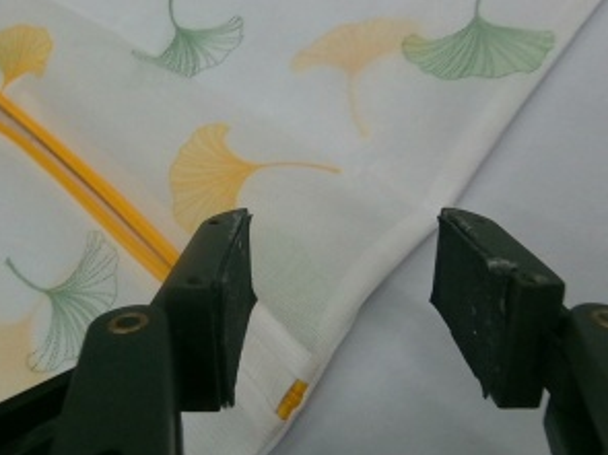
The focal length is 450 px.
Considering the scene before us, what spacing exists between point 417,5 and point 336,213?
0.10m

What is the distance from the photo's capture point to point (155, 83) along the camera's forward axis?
212 mm

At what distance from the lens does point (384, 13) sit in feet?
0.64

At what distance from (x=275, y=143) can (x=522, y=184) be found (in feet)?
0.30

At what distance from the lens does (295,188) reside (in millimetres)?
170

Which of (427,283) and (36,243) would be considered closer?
(427,283)

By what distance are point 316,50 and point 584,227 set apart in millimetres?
127

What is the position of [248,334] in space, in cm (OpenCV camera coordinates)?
(-1.9, 3.6, 15.1)

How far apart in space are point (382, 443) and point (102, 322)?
9.4 cm

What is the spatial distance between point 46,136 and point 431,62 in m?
0.18

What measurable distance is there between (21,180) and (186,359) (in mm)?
179

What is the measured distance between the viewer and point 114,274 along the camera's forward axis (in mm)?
175

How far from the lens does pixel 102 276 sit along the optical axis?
176 millimetres

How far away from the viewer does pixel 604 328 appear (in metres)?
0.06

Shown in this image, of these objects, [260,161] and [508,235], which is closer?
[508,235]

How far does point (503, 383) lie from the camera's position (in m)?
0.07

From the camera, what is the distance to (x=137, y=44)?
227mm

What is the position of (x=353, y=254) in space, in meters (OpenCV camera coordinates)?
(0.017, 0.009, 0.154)

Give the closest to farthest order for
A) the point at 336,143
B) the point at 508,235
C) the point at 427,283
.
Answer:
the point at 508,235 → the point at 427,283 → the point at 336,143

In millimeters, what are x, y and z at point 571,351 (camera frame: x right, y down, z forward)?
(40, 18, 65)

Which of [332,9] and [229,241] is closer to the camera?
[229,241]

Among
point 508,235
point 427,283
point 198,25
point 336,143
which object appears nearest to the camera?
point 508,235

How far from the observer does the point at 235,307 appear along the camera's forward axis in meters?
0.09
